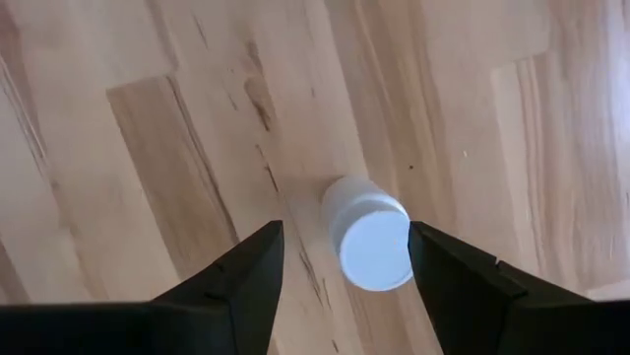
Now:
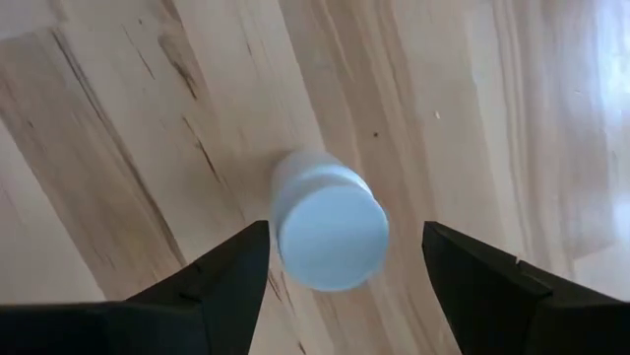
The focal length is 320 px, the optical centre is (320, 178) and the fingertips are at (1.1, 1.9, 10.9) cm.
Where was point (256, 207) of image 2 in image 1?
[308, 221]
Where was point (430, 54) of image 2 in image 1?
[460, 101]
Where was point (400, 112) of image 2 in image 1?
[433, 149]
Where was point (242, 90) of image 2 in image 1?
[305, 125]
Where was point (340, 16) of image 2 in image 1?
[387, 68]
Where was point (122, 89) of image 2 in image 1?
[213, 121]
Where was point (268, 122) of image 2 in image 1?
[323, 152]
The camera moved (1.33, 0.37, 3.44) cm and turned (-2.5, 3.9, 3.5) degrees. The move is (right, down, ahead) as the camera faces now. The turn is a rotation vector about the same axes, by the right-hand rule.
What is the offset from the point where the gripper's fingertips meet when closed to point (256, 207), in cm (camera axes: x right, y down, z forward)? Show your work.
Same point in image 1: (308, 221)
Lens distortion: small
With the camera's turn undone = (308, 221) rotated by (2.5, -3.9, -3.5) degrees = (288, 208)
Parallax in x = 288 − 256 = 32 px
Pixels from centre = 288 − 320 = -32 px
Depth = (focal length × move right − pixels from centre × move ahead) ÷ parallax = (320 × 1.33 − (-32) × 3.44) ÷ 32 = (425.6 − (-110.08)) ÷ 32 = 535.68 ÷ 32 = 16.7 cm
Right of the camera = (x − centre x) × depth ÷ focal length = (256 − 320) × 16.7 ÷ 320 = -3.3 cm
Down from the camera = (y − centre y) × depth ÷ focal length = (207 − 178) × 16.7 ÷ 320 = 1.5 cm
From the fingertips = (right, down, depth) − fingertips = (-3.3, 1.5, 16.7) − (1.1, 1.9, 10.9) = (-4.4, -0.4, 5.8) cm
Is that point where the fingertips would close? no
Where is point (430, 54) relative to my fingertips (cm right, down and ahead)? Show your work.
Same point in image 1: (460, 101)
Lens distortion: small
With the camera's turn undone = (460, 101) rotated by (2.5, -3.9, -3.5) degrees = (431, 81)
Parallax in y = 81 − 54 = 27 px
Pixels from centre = 81 − 178 = -97 px
Depth = (focal length × move down − pixels from centre × move ahead) ÷ parallax = (320 × 0.37 − (-97) × 3.44) ÷ 27 = (118.4 − (-333.68)) ÷ 27 = 452.08 ÷ 27 = 16.7 cm
Right of the camera = (x − centre x) × depth ÷ focal length = (430 − 320) × 16.7 ÷ 320 = 5.7 cm
Down from the camera = (y − centre y) × depth ÷ focal length = (54 − 178) × 16.7 ÷ 320 = -6.5 cm
From the fingertips = (right, down, depth) − fingertips = (5.7, -6.5, 16.7) − (1.1, 1.9, 10.9) = (4.6, -8.4, 5.8) cm
Is that point where the fingertips would close? no
